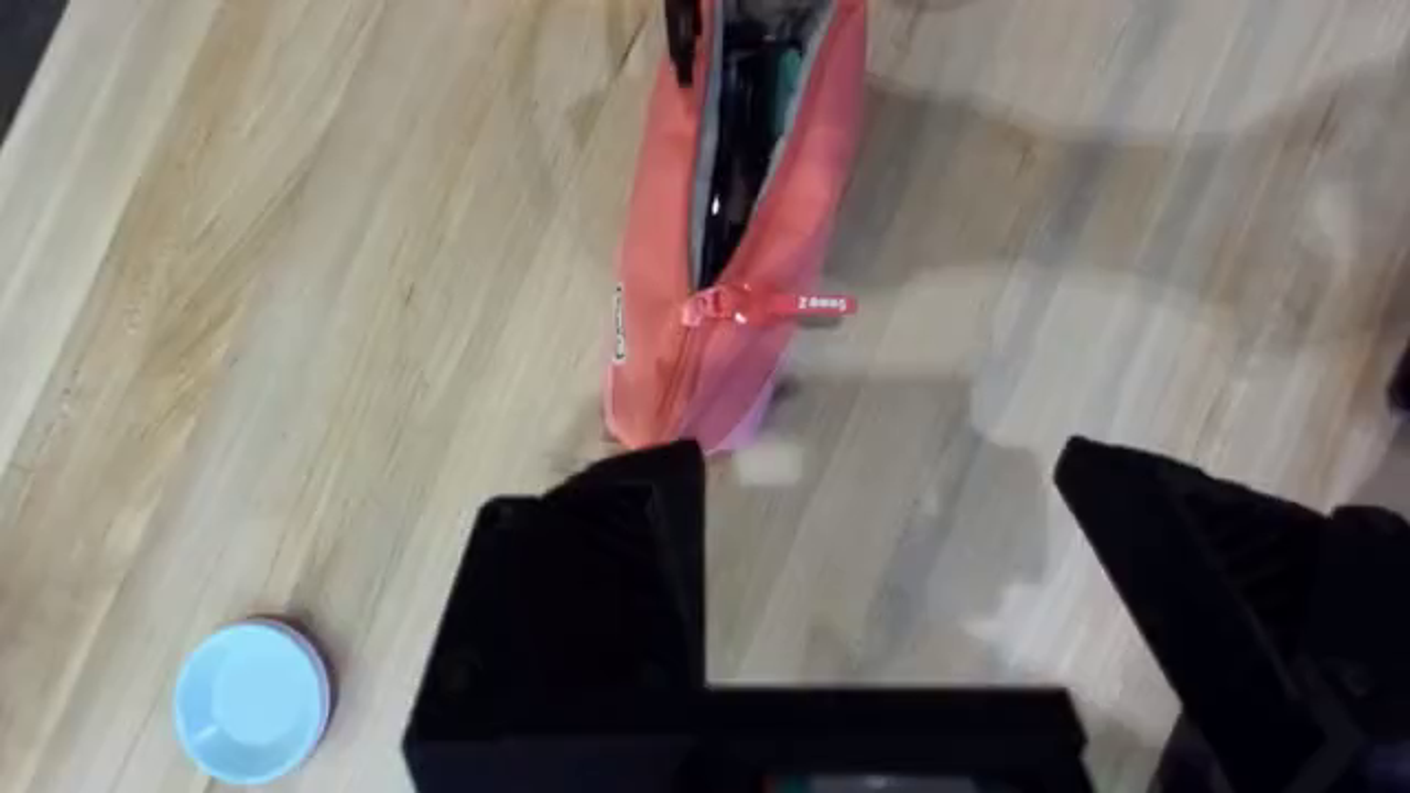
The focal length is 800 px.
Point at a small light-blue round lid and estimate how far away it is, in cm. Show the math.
Position in the image: (252, 703)
Endpoints: (172, 700), (333, 700)
Apparent size = 333 - 172 = 161 px
True size ≈ 8.6 cm
Distance = focal length * true size / apparent size = 800 * 8.6 / 161 = 42.7 cm
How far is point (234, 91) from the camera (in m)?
0.445
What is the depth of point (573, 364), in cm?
41.7
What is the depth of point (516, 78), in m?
0.430
